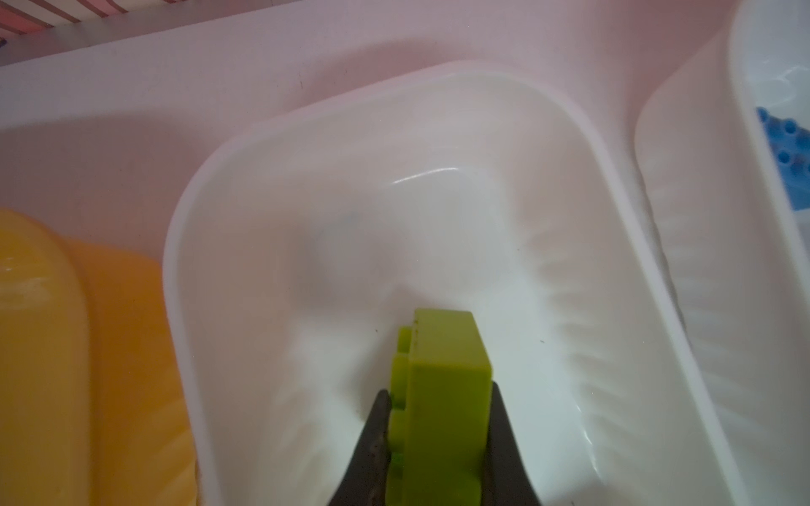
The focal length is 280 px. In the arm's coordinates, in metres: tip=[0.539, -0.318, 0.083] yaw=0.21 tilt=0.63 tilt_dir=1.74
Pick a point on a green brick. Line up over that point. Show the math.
Green brick: pixel (442, 395)
Spot straight below the gripper: (404, 412)
Gap right in the picture ≈ 0.007 m
Gap up in the picture ≈ 0.015 m
Picture right, in the arm's axes = (cos(yaw), sin(yaw)) = (cos(0.21), sin(0.21)) = (0.978, 0.208)
Picture up, in the arm's axes = (-sin(yaw), cos(yaw)) = (-0.208, 0.978)
Move = gap right × picture right + gap up × picture up = 0.007 × (0.978, 0.208) + 0.015 × (-0.208, 0.978) = (0.004, 0.016) m
Target = tip + move = (0.539, -0.318) + (0.004, 0.016) = (0.543, -0.302) m
Length of the move = √(0.004² + 0.016²) = 0.016 m
Lined up before the move (within 0.02 m)? 0.016 < 0.02, so yes
